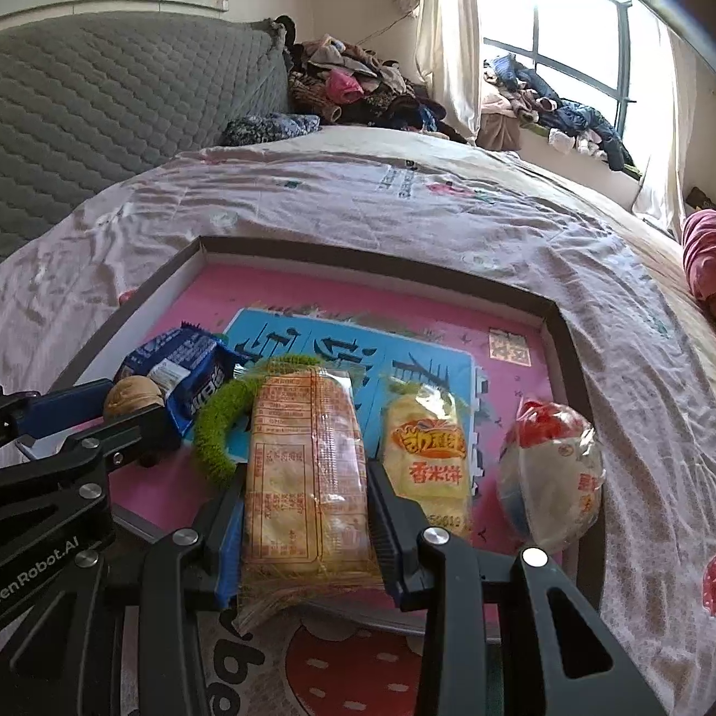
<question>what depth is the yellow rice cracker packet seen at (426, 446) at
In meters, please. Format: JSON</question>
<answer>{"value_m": 0.136}</answer>
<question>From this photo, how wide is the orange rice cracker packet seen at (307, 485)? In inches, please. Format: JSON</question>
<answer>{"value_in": 1.4}</answer>
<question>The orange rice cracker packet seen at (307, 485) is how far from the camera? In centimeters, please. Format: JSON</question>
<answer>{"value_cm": 9.8}</answer>
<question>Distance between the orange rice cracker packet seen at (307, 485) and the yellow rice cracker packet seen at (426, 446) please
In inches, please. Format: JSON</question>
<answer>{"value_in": 2.5}</answer>
